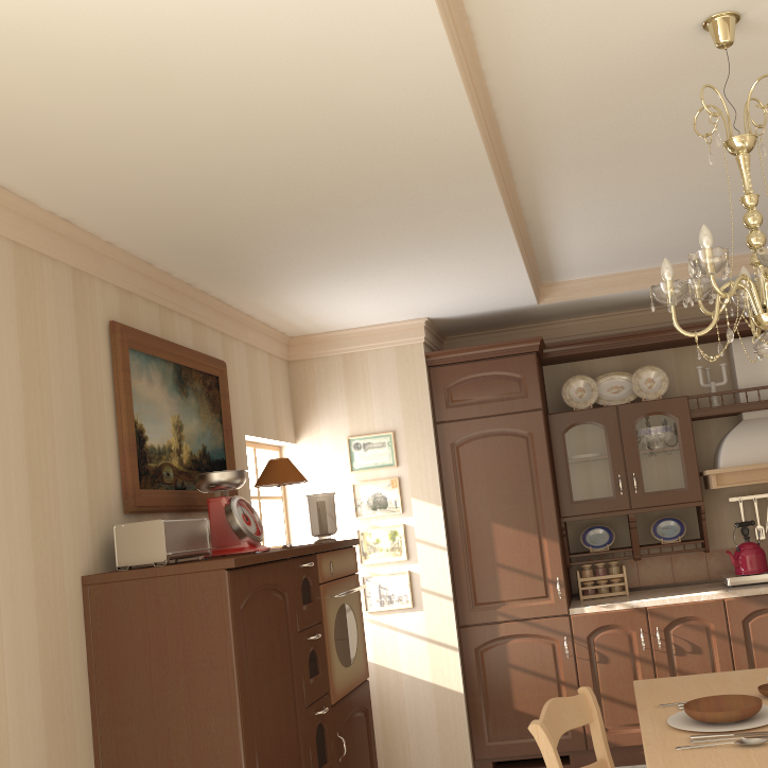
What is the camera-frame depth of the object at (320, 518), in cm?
429.5
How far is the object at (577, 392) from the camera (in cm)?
553.1
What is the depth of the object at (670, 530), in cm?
544.3
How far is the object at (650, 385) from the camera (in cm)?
548.2
